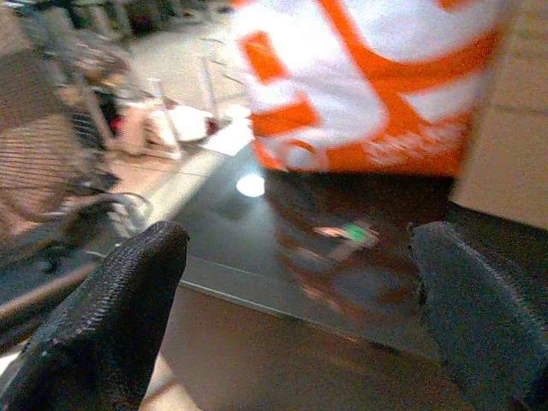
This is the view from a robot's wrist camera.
(1) How much farther from the camera is the keys located at (348, 233) than the point at (340, 327)? Round it.
Solution: My estimate is 8 cm.
(2) What's the as-the-crow-flies distance from the point at (157, 347) to the keys located at (348, 233)? Round it.
Solution: Close to 33 cm.
(3) Tell me the distance from the camera to the point at (391, 131). Round it.
Solution: Approximately 39 cm.
